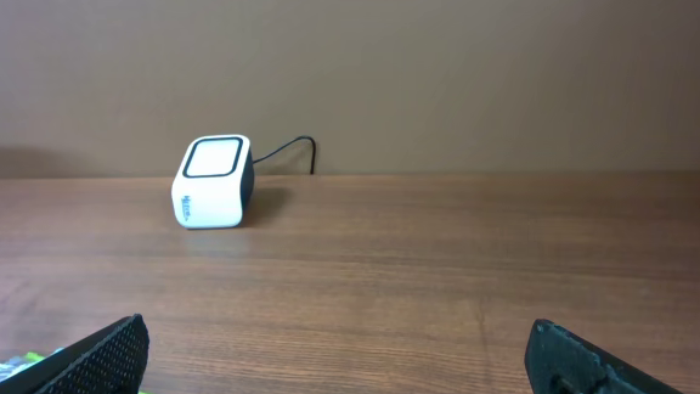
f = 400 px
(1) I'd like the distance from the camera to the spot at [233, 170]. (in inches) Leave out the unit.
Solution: 19.5
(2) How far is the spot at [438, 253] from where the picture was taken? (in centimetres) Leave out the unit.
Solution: 42.9
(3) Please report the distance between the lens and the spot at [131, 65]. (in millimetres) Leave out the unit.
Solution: 588
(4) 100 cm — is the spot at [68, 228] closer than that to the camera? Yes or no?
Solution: Yes.
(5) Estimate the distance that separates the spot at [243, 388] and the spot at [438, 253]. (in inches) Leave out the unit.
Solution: 9.3
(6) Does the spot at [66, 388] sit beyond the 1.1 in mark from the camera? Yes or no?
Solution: Yes.
